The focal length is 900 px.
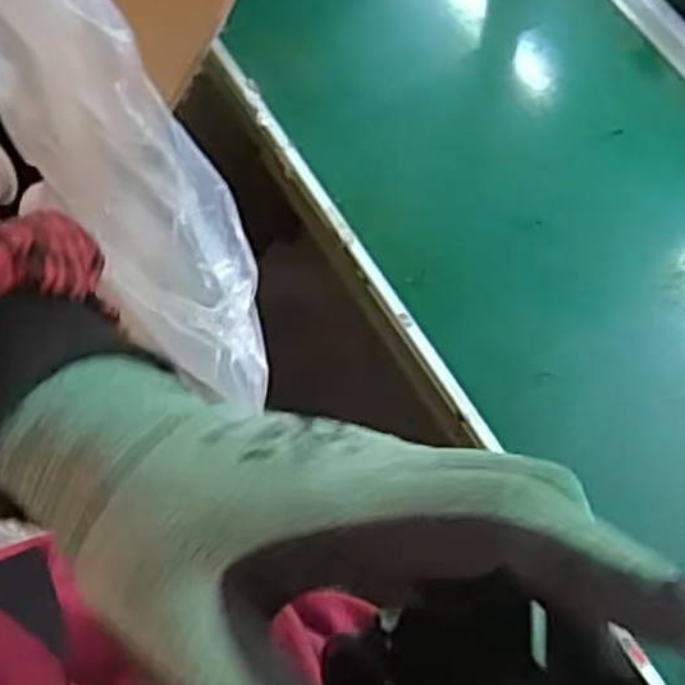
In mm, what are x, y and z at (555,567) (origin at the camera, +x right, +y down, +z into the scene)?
(48, 51, 197)

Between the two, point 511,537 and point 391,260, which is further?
point 391,260

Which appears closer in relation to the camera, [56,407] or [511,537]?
[511,537]

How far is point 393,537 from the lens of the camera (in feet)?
0.668

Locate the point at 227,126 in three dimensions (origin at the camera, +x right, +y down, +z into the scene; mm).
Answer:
(-124, -235, 1054)

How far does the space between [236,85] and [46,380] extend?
61.4 centimetres

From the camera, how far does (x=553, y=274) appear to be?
716mm

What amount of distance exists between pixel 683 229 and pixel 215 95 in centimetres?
54.0

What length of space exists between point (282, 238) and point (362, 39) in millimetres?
239

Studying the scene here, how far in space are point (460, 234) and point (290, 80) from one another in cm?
37.8

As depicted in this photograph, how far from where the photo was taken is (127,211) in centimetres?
69.0

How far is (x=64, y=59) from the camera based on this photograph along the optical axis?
25.79 inches

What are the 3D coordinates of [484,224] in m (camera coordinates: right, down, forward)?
(0.116, -0.093, 0.738)

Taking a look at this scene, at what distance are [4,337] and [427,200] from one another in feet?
1.757

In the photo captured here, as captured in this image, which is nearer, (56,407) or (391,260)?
(56,407)

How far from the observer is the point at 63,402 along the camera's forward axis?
0.251 meters

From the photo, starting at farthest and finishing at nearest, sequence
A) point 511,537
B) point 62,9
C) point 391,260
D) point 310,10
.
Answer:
point 310,10
point 391,260
point 62,9
point 511,537

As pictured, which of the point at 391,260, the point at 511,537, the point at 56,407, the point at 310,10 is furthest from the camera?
the point at 310,10

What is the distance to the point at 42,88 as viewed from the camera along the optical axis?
26.73 inches

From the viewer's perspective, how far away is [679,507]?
0.614m

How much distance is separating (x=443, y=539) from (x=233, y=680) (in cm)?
5.5

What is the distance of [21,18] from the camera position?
0.664 meters

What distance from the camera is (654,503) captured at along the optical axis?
0.620 metres
